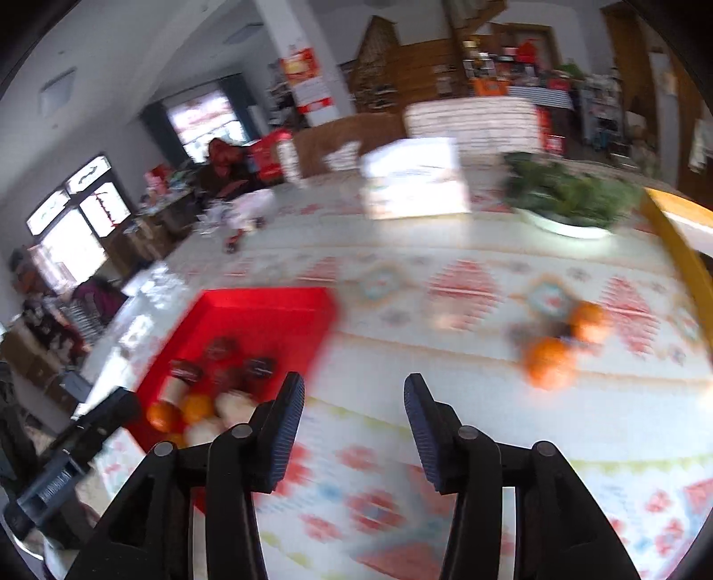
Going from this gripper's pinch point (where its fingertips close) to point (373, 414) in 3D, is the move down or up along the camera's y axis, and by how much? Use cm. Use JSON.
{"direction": "down", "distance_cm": 4.3}

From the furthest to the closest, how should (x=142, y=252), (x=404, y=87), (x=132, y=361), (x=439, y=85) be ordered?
(x=142, y=252) > (x=404, y=87) > (x=439, y=85) > (x=132, y=361)

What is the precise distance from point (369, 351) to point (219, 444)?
0.180m

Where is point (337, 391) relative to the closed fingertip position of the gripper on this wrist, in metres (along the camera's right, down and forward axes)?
(-0.013, 0.033, 0.090)

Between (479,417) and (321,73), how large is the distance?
8.989 ft

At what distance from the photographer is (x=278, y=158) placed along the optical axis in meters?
2.431

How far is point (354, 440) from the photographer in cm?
18.4

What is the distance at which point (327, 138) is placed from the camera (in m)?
0.807

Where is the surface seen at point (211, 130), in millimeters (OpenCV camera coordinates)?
(-3117, -3928, 4546)

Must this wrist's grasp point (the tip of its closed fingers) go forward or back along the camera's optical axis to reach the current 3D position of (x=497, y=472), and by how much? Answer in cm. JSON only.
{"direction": "back", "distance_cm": 7.4}

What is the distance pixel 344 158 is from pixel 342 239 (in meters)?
0.590

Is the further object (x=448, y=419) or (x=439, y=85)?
(x=439, y=85)

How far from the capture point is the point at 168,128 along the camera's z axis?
3.689 m

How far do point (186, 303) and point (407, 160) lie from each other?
17.40 inches

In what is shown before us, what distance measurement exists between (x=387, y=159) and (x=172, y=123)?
20.242 ft

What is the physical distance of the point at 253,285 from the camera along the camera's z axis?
390 mm

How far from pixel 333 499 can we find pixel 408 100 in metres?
3.880

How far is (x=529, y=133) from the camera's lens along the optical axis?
1.819 ft

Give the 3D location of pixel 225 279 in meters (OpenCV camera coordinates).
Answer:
(-0.222, -0.050, 0.441)

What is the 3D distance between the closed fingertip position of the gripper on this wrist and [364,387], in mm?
90

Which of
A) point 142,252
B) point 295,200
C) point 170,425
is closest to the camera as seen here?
point 170,425

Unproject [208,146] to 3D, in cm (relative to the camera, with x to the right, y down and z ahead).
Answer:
(-188.2, -210.9, 275.8)

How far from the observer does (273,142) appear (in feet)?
7.723

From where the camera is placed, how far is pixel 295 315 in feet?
0.981

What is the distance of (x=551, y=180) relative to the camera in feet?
0.795
